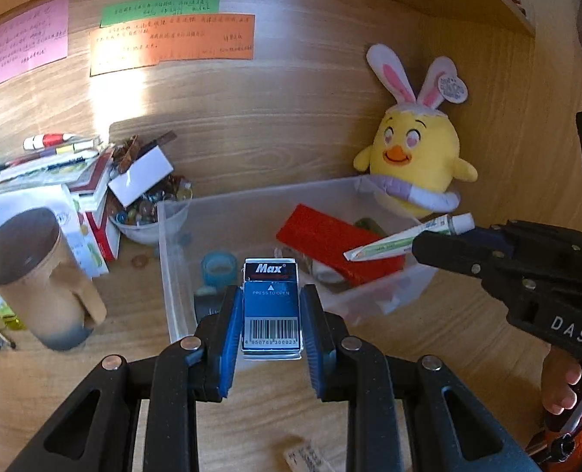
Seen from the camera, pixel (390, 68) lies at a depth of 32.9 cm.
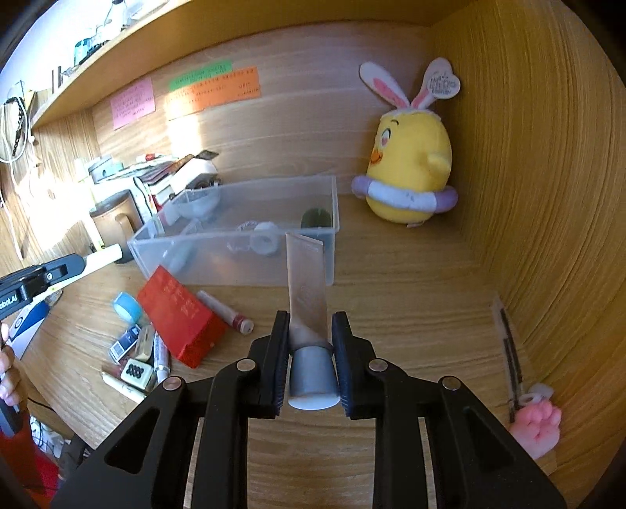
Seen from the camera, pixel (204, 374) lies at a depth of 18.5 cm.
